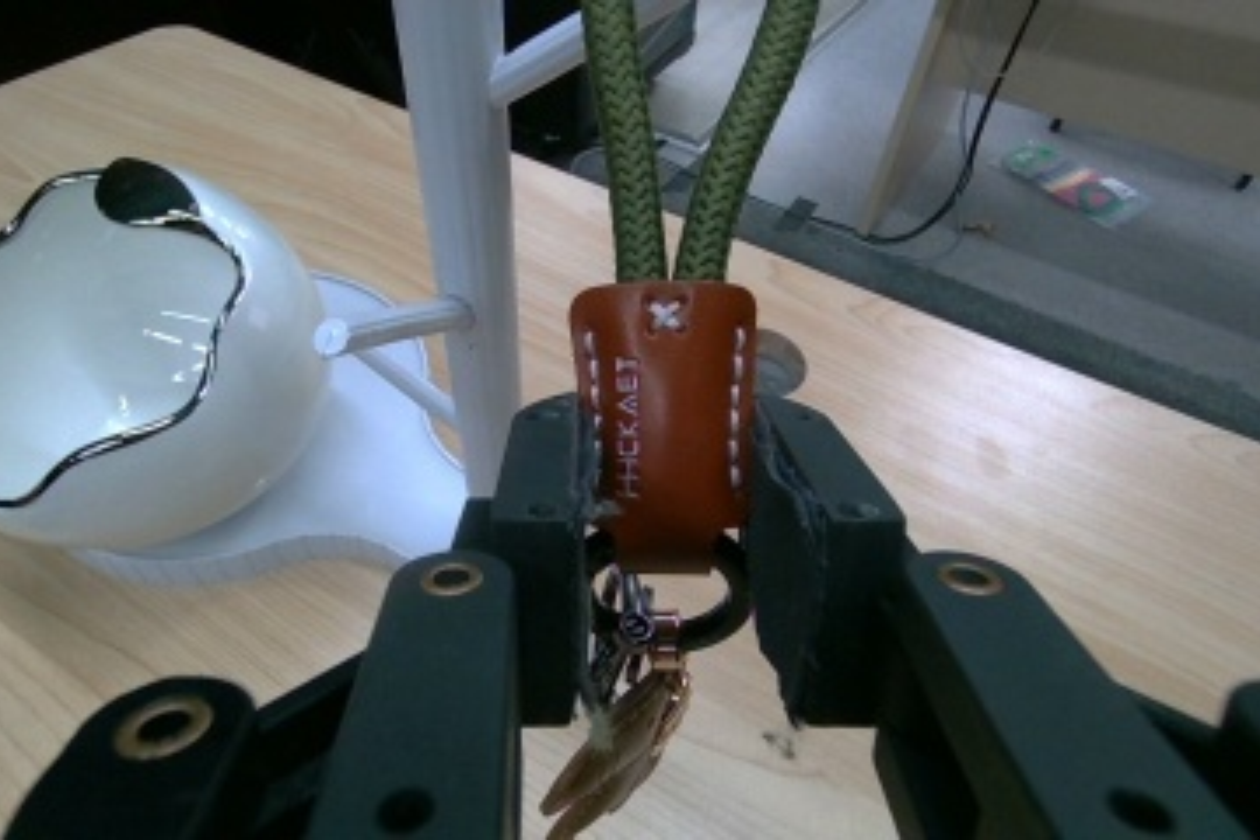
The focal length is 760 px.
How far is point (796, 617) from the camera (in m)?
0.080
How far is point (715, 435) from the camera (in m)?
0.094
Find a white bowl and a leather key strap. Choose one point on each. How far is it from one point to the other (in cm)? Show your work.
White bowl: at (113, 372), depth ≈ 30.5 cm
Leather key strap: at (663, 334), depth ≈ 9.2 cm
Offset across the image ≈ 20.5 cm
Depth offset = 30.5 - 9.2 = 21.3 cm
Distance = √(offset across the image² + depth offset²) = √(20.5² + 21.3²) = 29.6 cm
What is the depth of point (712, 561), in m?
0.096
